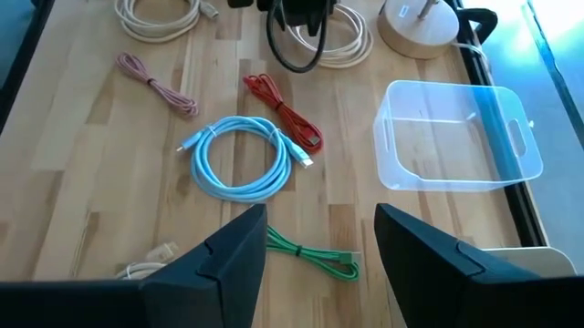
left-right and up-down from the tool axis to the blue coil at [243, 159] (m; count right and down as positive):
-0.09, 0.09
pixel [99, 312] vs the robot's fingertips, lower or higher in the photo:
lower
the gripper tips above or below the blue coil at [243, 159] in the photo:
below
